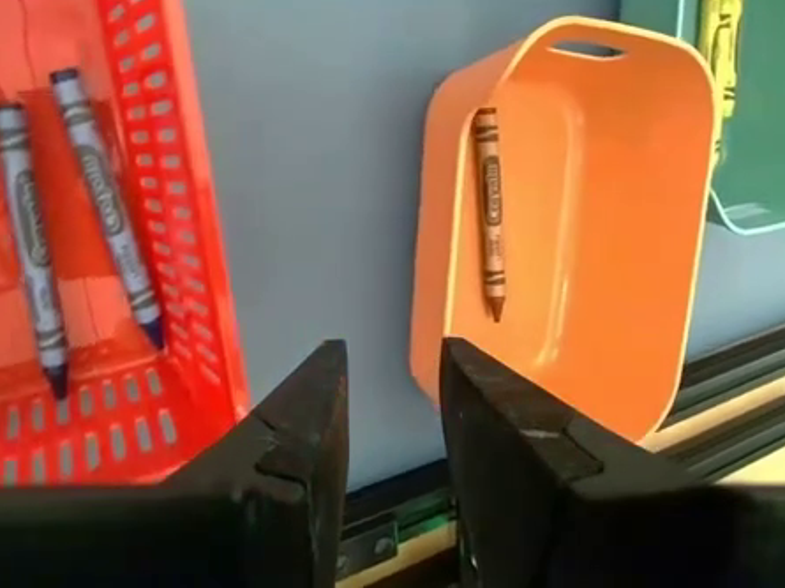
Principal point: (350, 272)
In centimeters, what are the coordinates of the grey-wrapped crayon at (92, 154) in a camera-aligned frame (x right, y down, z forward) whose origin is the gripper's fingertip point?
(-8.7, -5.4, 6.2)
